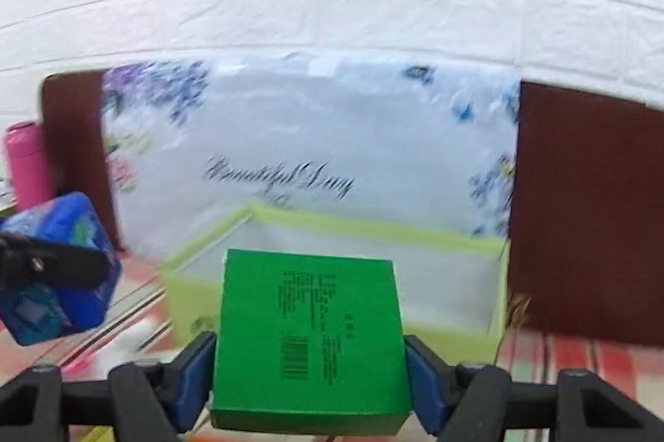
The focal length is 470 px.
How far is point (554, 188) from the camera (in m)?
0.389
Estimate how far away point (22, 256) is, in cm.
14.9
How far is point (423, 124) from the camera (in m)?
0.419
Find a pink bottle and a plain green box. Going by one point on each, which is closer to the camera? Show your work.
Pink bottle: at (23, 138), depth ~ 56.8 cm
Plain green box: at (310, 336), depth ~ 13.0 cm
Comparison: 13.0 < 56.8
Answer: plain green box
